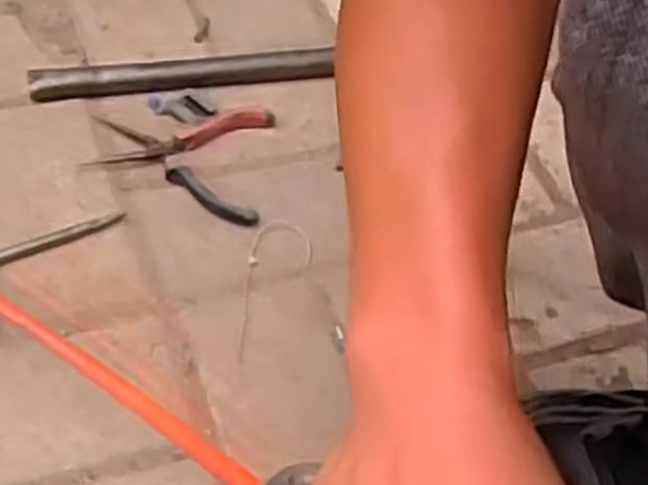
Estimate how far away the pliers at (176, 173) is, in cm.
62.3
